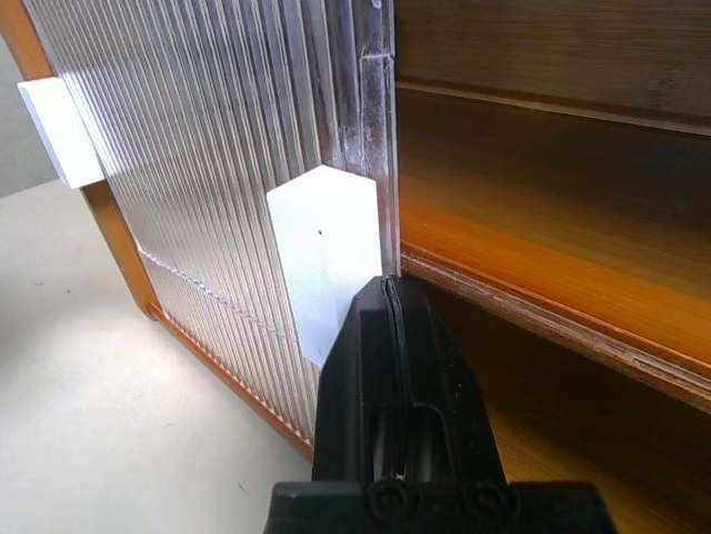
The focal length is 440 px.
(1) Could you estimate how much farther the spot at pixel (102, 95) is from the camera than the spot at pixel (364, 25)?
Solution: around 10.9 centimetres
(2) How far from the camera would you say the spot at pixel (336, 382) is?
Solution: around 7.4 centimetres
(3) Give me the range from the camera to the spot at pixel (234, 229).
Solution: around 16.3 centimetres
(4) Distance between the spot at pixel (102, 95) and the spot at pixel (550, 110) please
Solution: around 19.0 centimetres
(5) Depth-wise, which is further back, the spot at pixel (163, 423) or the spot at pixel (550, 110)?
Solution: the spot at pixel (163, 423)
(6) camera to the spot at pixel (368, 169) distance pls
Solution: around 9.8 centimetres
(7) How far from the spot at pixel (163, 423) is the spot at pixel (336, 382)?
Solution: around 24.7 centimetres
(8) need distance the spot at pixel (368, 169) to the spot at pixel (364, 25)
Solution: around 2.9 centimetres
